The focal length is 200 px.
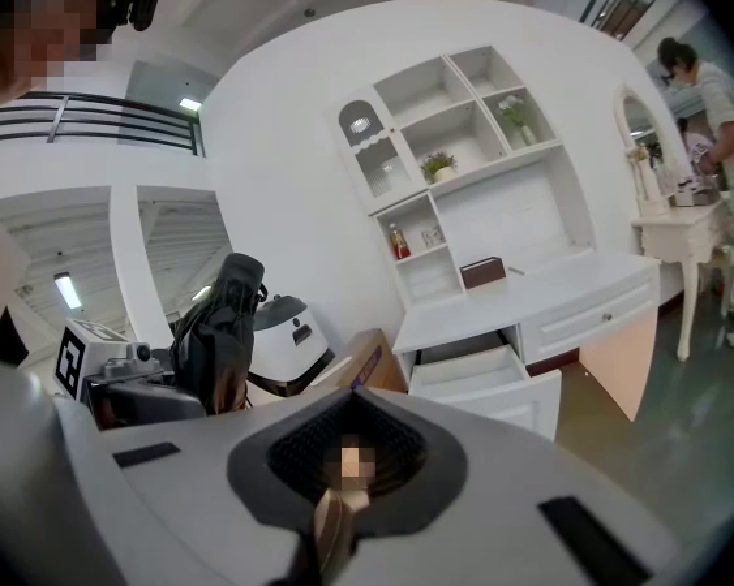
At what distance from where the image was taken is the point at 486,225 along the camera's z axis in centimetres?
95.4

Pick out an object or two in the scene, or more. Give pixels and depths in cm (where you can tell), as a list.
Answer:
- open drawer (486,386)
- umbrella (219,327): 13.1 cm

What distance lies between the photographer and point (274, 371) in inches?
34.47

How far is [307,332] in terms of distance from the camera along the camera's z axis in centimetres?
109.7

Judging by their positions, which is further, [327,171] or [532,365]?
[327,171]

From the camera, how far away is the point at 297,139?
1.14 meters

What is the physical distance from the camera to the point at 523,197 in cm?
85.0

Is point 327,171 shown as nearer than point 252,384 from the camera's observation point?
No

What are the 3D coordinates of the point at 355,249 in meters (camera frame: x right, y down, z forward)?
(-0.072, -0.273, 1.207)

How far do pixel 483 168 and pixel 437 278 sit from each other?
1.973 ft

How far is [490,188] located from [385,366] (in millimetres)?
1144

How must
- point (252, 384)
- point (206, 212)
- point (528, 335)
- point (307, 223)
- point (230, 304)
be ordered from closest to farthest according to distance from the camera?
point (230, 304) → point (528, 335) → point (252, 384) → point (307, 223) → point (206, 212)

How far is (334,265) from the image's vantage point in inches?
50.34

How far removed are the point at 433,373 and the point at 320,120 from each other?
1.61 meters

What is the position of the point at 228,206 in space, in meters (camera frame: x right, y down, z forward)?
(-1.268, -0.807, 1.492)

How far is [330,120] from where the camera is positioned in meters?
0.82

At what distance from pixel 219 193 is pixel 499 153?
221.1 cm

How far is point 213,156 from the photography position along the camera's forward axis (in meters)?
1.44
